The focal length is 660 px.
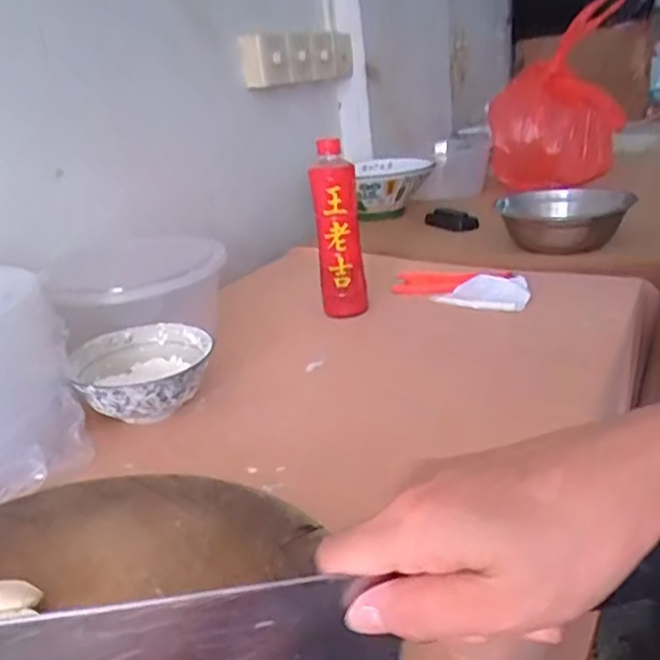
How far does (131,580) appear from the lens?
40.0cm

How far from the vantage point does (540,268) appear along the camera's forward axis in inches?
38.81

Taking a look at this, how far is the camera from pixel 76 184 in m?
0.874

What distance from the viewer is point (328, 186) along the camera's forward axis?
0.828m

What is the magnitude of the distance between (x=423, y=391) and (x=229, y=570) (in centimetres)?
60.5

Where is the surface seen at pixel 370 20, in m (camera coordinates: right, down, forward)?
(0.128, -0.968, 2.056)

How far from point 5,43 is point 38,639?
761 mm

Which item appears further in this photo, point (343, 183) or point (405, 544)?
point (343, 183)

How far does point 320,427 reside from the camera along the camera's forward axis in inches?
39.43

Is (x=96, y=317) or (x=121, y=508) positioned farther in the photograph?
(x=96, y=317)

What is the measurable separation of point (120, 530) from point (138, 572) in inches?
1.76

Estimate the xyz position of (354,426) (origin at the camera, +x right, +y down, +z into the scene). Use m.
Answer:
(0.037, 0.145, 0.994)

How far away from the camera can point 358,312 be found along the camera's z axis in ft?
2.990

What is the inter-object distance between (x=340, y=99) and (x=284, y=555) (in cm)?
121.9

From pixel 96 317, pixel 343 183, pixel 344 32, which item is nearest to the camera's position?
pixel 96 317

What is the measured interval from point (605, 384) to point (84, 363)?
728 millimetres

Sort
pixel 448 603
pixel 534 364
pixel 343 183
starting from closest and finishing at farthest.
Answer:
pixel 448 603, pixel 343 183, pixel 534 364

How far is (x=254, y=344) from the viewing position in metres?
1.074

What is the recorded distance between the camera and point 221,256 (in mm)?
831

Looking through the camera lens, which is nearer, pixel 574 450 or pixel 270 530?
pixel 574 450

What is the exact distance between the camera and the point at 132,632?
22.4cm

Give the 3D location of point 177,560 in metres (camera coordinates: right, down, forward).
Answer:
(-0.095, 0.144, 0.412)

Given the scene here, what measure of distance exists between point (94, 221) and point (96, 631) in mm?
747
